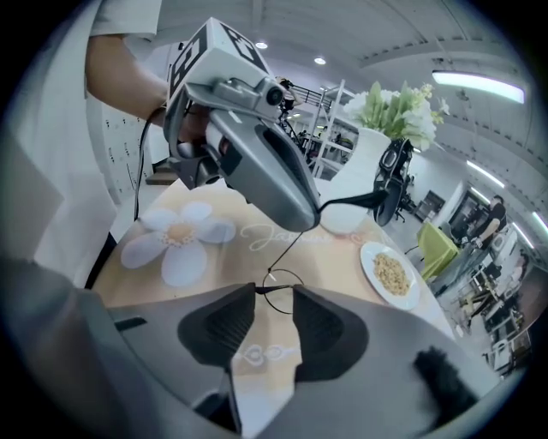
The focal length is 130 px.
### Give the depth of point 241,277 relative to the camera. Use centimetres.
14.7 centimetres

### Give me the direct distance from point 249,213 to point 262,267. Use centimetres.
11.9 centimetres

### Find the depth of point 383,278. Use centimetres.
17.0 centimetres

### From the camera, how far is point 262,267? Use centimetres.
16.4 centimetres

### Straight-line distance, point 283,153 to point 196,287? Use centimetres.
17.5 centimetres

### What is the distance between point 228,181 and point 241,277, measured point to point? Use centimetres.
11.2 centimetres

